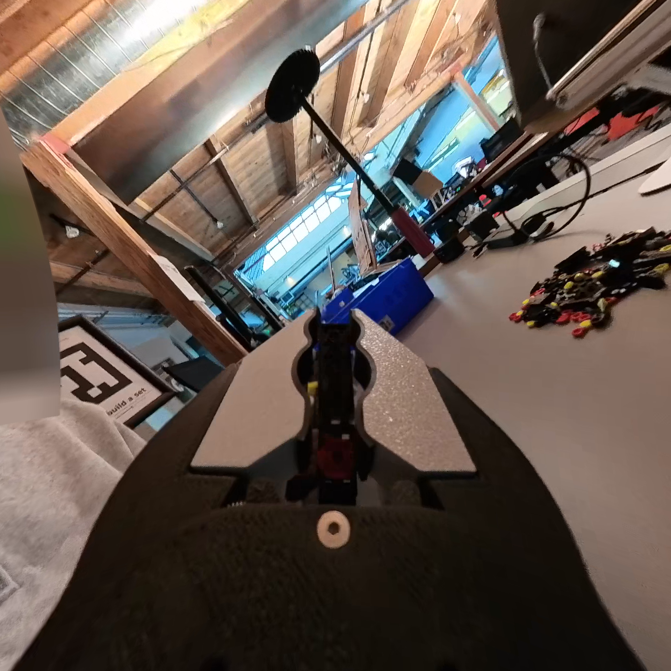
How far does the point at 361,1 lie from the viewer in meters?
2.44

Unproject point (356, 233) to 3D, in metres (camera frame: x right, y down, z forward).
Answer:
(0.110, -0.540, 1.492)

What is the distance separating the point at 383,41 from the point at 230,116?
3.96 m

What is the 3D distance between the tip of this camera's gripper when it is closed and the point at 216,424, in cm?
9.3

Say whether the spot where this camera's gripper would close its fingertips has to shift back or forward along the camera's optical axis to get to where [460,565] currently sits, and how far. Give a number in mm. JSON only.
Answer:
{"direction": "back", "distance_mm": 107}

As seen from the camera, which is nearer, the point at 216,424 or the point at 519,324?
the point at 216,424

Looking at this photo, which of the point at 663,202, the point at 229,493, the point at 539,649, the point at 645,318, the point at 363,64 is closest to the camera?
the point at 539,649

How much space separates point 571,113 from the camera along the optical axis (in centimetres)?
30.7

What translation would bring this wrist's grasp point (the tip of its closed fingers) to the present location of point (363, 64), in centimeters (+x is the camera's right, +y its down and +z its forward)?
(43.5, -422.9, 425.5)

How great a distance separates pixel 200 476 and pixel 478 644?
0.06 meters

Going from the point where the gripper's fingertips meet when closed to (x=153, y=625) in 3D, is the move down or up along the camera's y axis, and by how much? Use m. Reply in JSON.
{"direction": "down", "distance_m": 0.055}

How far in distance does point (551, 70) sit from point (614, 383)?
0.35 metres

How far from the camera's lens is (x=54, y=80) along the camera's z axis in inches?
58.03

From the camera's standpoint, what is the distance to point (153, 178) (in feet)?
6.84

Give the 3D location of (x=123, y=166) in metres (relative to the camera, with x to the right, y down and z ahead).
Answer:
(-1.545, -1.227, 2.049)

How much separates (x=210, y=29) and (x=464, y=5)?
5.43 m

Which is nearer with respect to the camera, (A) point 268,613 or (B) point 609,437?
(A) point 268,613

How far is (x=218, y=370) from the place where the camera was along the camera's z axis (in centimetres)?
147.4

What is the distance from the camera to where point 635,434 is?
13.8 centimetres

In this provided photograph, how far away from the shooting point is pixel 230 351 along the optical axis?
1985 mm

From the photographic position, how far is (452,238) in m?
0.76

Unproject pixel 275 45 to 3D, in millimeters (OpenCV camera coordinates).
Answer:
(-465, -2245, 2183)

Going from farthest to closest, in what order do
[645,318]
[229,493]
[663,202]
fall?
[663,202] > [645,318] > [229,493]

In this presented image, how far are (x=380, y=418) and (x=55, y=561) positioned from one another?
29.5 cm

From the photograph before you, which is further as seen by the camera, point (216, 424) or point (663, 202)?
point (663, 202)

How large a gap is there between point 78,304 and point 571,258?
5.50 m

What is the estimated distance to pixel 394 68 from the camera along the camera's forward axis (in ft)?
15.93
